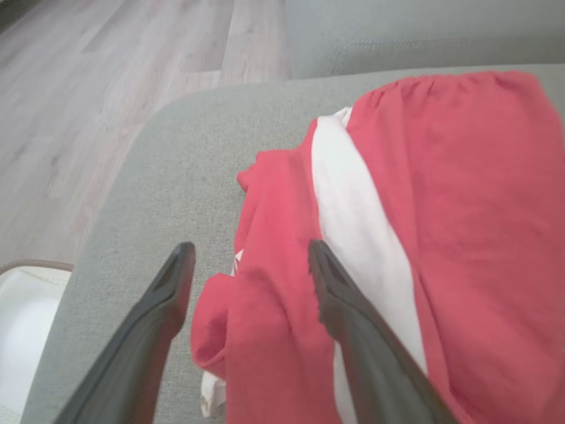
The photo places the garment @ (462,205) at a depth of 11.2cm.
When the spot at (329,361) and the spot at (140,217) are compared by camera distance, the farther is the spot at (140,217).
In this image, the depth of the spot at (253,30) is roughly 129.3cm.
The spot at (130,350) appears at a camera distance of 5.9cm.
